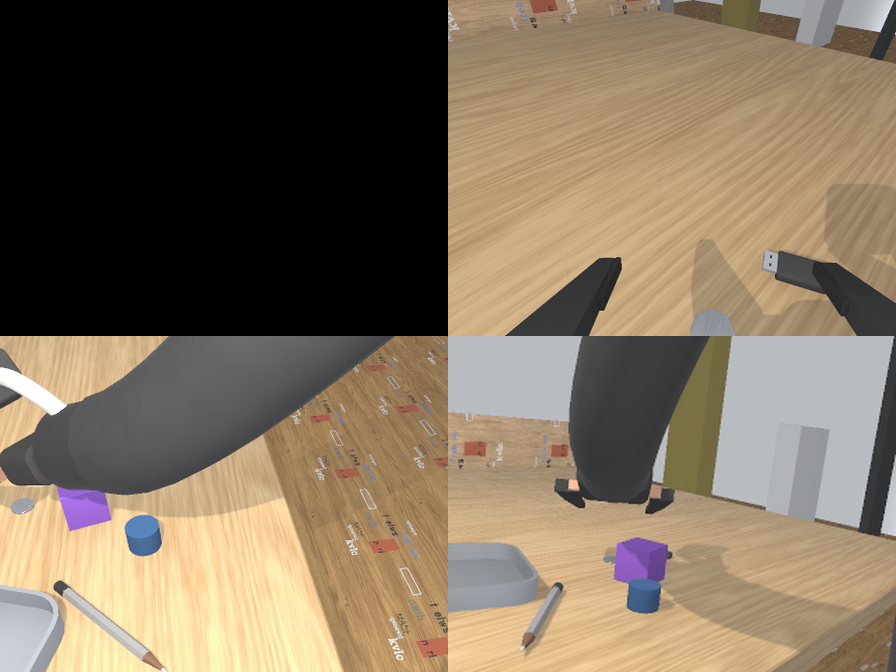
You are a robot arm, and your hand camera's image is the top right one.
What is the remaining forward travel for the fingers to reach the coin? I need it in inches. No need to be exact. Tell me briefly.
The coin: 1 inch.

